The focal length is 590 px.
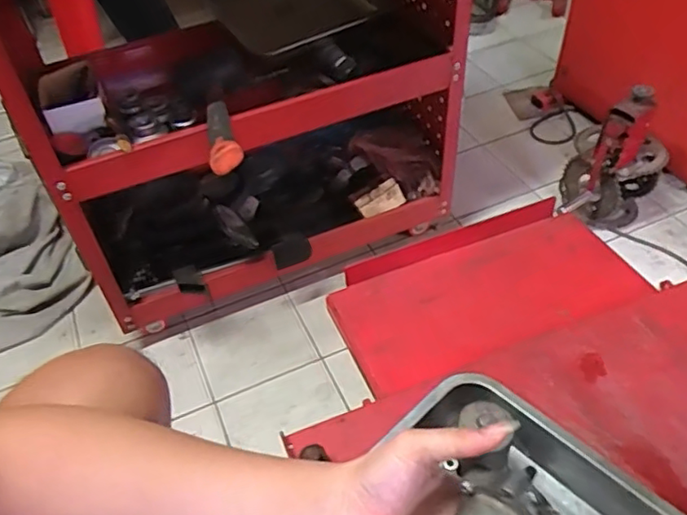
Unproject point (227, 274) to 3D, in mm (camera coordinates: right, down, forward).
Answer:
(-208, 30, 1063)

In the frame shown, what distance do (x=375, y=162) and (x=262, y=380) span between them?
475mm

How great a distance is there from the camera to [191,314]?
43.87 inches

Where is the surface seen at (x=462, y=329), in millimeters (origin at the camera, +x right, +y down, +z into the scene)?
(137, 83, 689)

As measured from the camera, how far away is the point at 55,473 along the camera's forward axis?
1.138ft

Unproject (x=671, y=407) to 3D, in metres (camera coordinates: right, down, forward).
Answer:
(0.328, 0.149, 0.601)

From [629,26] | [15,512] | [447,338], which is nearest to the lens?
[15,512]

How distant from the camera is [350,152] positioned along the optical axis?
1174mm

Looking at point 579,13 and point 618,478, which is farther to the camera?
point 579,13

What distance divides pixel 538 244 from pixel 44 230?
0.967m

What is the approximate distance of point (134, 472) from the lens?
14.15 inches

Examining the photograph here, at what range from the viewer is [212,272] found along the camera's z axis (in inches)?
41.56

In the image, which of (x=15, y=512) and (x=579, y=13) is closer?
(x=15, y=512)

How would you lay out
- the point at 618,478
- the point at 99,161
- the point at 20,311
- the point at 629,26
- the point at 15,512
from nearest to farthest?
the point at 15,512, the point at 618,478, the point at 99,161, the point at 20,311, the point at 629,26

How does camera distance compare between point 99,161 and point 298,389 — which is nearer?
point 99,161

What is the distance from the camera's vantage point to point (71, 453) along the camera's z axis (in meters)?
0.355

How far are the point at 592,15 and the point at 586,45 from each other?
7.2 cm

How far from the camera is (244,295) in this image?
113.1 cm

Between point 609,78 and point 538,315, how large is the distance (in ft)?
3.322

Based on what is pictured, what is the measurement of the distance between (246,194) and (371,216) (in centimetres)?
28.2

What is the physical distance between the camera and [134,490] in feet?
1.164

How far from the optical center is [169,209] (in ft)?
3.676

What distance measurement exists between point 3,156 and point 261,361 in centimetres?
83.5
